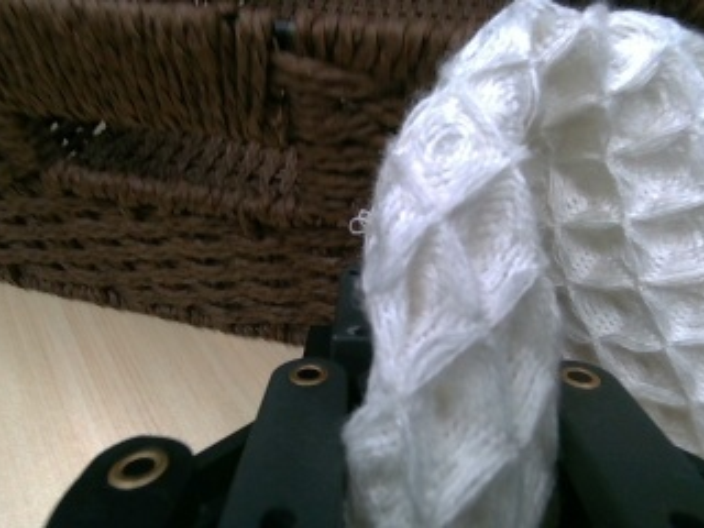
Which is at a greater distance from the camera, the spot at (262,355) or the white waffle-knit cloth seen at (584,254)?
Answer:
The spot at (262,355).
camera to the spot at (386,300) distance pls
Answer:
2.6 in.
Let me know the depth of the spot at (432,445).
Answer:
2.4 in.
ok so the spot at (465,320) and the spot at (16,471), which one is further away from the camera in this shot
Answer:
The spot at (16,471).
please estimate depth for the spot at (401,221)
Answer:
2.5 in.
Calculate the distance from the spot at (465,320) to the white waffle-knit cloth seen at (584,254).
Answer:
1.8 in.
